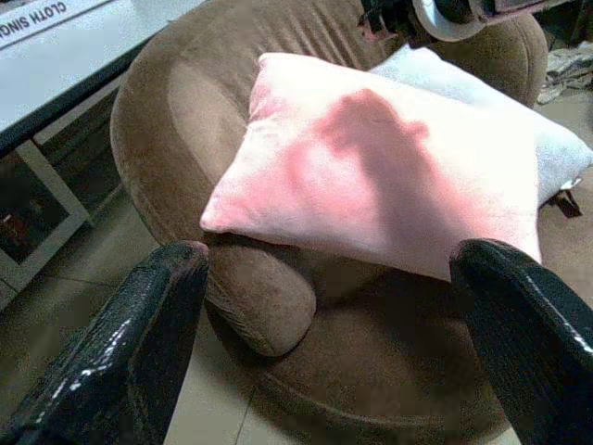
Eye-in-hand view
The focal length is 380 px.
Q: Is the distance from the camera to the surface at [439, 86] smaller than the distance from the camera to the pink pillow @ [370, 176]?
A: nope
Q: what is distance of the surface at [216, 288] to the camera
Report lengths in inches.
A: 17.9in
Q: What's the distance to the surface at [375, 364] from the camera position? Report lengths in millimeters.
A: 526mm
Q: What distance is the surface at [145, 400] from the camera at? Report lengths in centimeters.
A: 6.6cm
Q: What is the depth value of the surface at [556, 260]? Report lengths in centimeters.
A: 56.3cm
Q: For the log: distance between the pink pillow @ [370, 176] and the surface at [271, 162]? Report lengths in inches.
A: 4.5in
